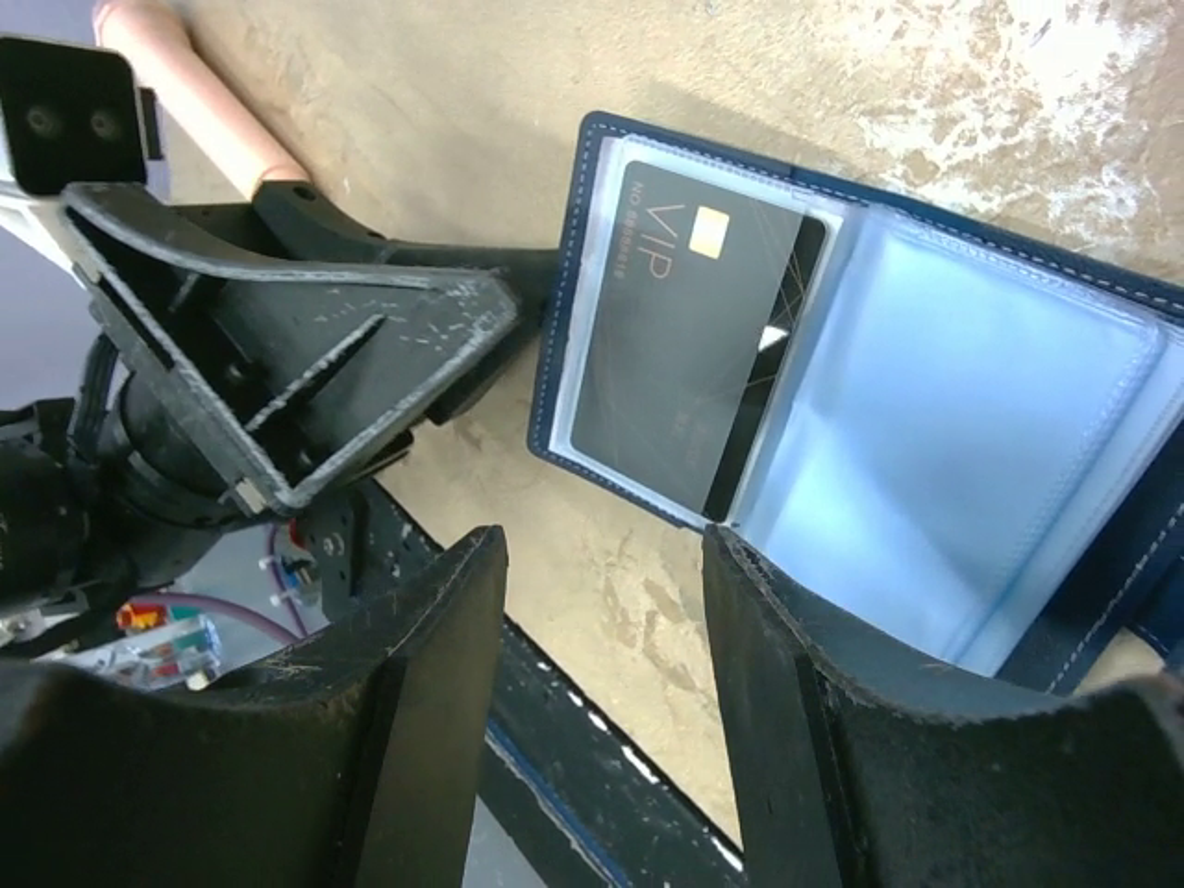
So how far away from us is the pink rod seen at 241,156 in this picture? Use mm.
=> 353 mm from the camera.
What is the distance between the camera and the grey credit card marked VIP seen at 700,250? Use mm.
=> Around 176 mm.
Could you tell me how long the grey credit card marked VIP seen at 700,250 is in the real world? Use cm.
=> Estimated 8.3 cm.
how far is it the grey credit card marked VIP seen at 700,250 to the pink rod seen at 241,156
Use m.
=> Roughly 0.285 m in a straight line.
